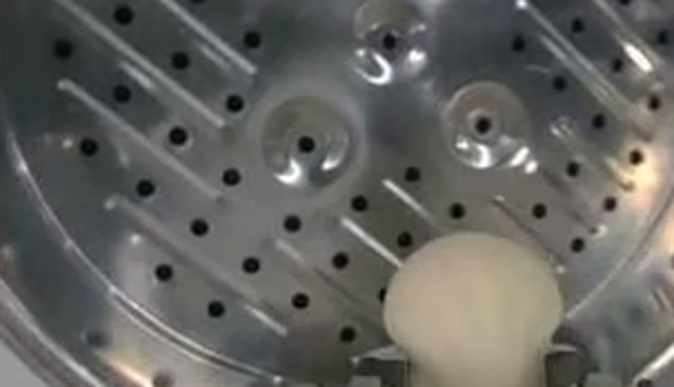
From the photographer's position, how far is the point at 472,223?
0.295 meters

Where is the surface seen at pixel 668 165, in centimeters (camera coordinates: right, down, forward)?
(13.8, -1.2, 29.0)

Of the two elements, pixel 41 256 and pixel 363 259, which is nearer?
pixel 41 256

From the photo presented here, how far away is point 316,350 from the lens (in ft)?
0.986

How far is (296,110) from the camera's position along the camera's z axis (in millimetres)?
285

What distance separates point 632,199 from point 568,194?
28 mm

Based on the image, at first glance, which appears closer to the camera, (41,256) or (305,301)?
(41,256)

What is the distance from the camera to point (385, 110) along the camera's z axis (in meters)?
0.287

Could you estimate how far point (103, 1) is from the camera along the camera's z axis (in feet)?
0.891

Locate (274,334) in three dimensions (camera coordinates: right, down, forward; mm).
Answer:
(-24, 56, 298)

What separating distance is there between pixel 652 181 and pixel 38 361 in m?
0.233

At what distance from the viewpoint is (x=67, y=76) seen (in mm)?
275

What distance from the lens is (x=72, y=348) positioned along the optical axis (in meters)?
0.225

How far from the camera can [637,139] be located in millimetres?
290

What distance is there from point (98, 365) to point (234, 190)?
3.38 inches

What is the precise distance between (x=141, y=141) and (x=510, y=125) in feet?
0.462

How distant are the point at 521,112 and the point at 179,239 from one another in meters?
0.142

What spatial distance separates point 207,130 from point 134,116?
0.085ft

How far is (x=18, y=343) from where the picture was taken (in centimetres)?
21.7

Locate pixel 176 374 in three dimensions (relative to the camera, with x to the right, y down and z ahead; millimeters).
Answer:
(-56, 65, 274)
